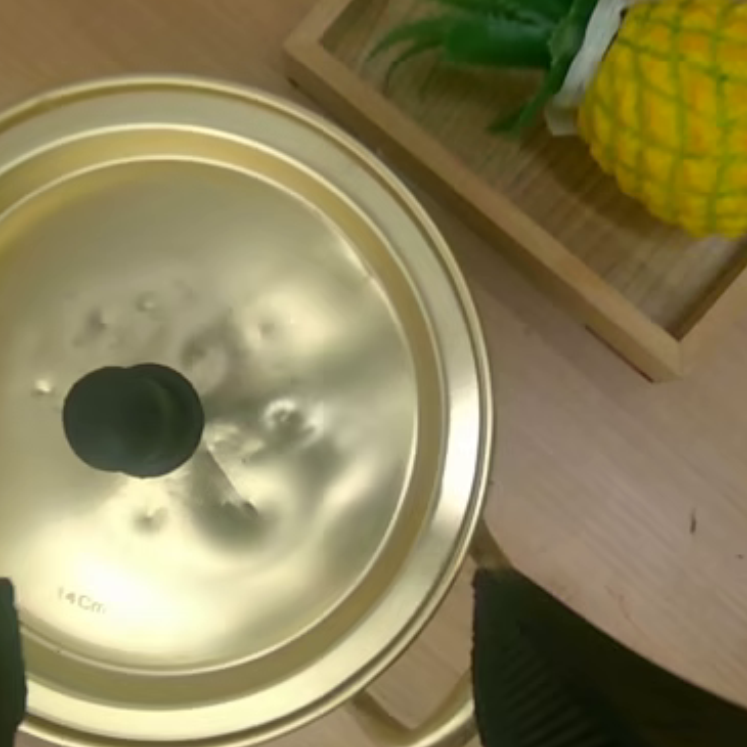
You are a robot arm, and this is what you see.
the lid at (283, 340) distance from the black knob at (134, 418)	4 centimeters
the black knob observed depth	17 centimeters
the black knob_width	3 centimeters
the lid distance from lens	20 centimeters
